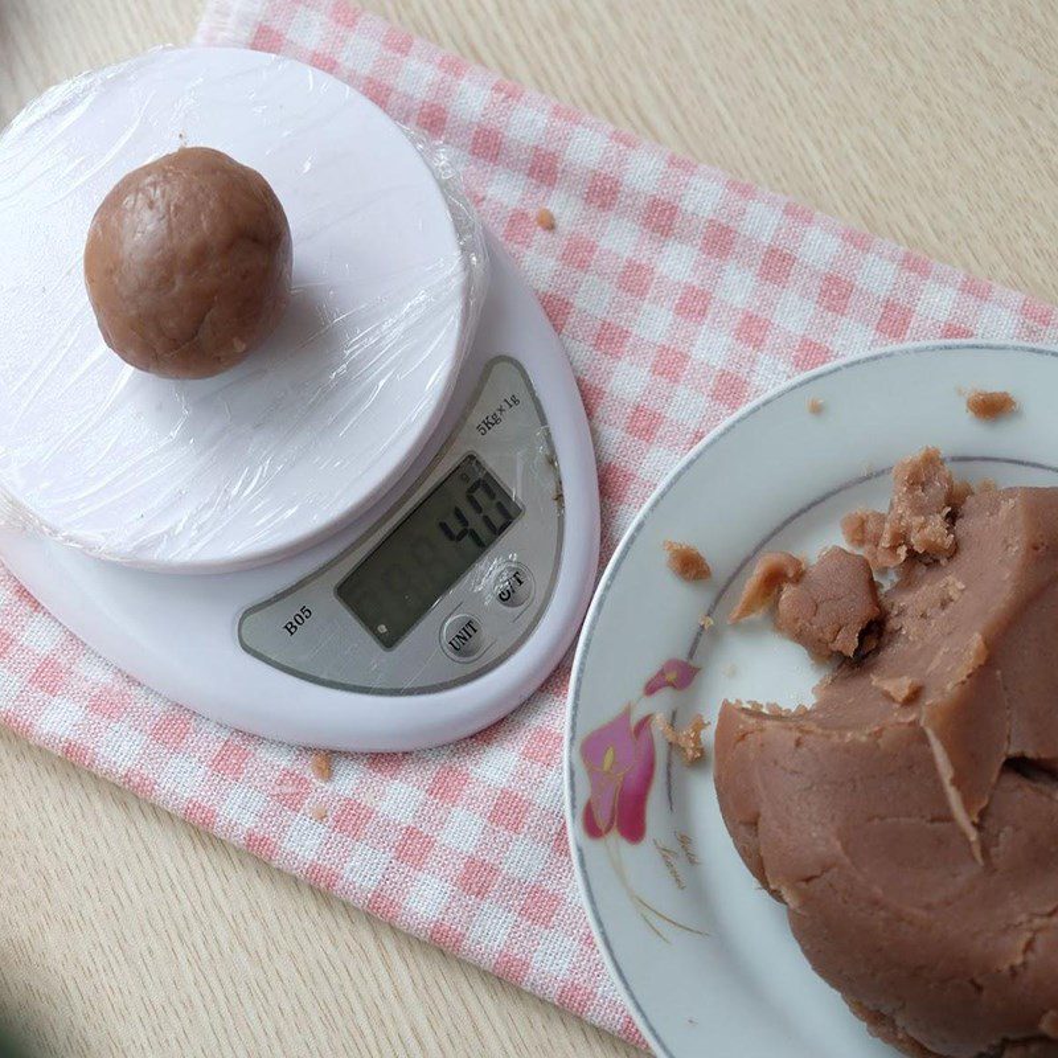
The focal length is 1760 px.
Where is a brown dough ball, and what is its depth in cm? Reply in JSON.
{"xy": [188, 263], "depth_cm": 38.0}
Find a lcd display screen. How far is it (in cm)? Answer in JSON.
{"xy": [429, 550], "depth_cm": 42.8}
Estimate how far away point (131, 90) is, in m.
0.419
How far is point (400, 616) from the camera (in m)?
0.426
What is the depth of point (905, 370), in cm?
43.1
